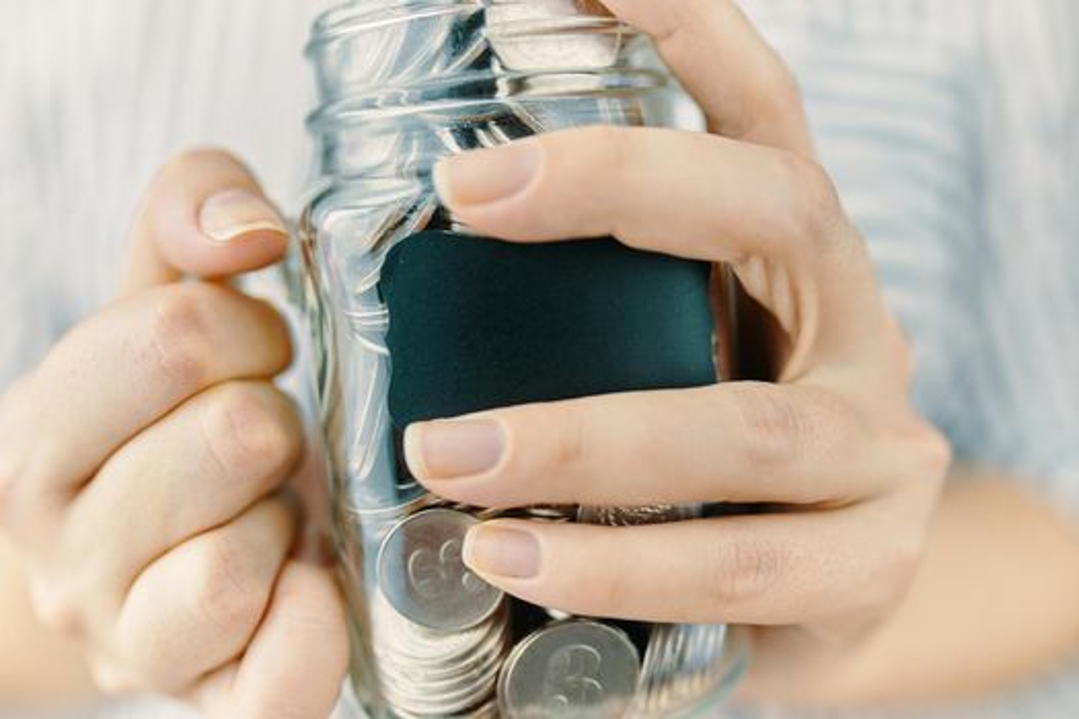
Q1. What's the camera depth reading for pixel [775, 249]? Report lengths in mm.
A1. approx. 320 millimetres

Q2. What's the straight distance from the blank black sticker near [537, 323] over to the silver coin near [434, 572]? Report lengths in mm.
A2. approx. 47 millimetres

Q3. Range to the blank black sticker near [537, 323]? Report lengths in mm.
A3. approx. 293 millimetres

